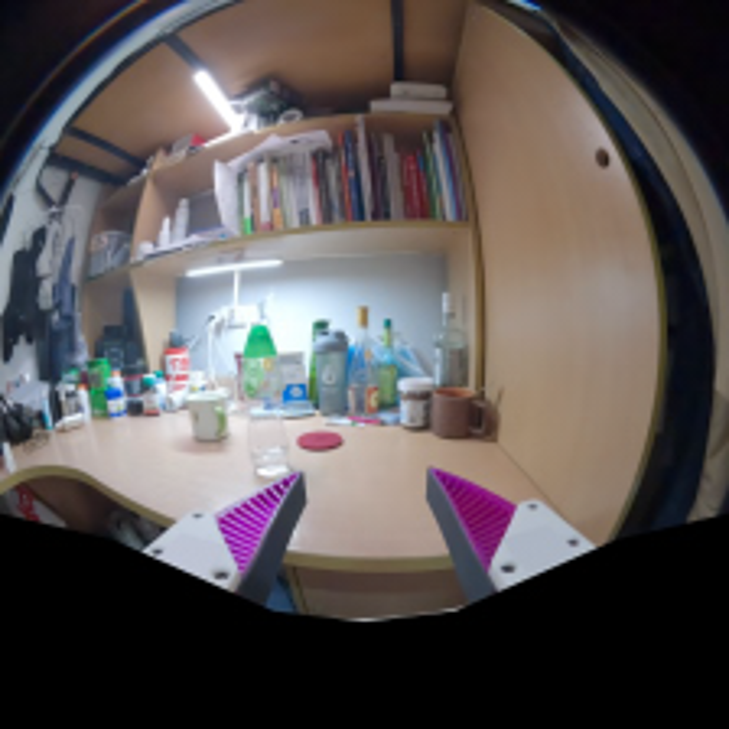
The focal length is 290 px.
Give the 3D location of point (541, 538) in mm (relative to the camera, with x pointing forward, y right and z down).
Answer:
(64, 57, 56)

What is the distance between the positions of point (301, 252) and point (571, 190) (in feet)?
2.296

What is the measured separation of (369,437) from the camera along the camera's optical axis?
57.5 cm

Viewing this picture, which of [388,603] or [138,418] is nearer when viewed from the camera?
[388,603]

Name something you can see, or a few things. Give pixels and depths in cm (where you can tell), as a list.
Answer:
- ceiling light (213,99)
- bookshelf (327,180): 61.7 cm
- small clear cup (271,444)
- brown mug (453,411): 54.0 cm
- round red coaster (320,440): 53.9 cm
- light wooden desk (343,489): 36.8 cm

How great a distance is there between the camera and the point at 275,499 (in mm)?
113

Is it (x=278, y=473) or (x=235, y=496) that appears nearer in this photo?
(x=235, y=496)

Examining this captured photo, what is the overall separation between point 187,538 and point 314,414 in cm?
67.1

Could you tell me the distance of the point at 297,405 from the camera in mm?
742

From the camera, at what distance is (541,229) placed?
0.999 ft

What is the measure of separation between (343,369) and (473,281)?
375mm

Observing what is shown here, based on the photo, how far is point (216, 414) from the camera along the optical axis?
513 mm

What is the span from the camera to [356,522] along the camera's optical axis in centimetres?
29.3

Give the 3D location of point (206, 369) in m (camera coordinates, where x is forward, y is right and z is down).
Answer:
(1.019, -0.633, 0.025)

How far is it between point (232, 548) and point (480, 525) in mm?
87

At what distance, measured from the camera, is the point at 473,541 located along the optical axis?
0.249 feet

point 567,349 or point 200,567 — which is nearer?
point 200,567

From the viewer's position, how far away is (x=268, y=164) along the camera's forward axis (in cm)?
59.6
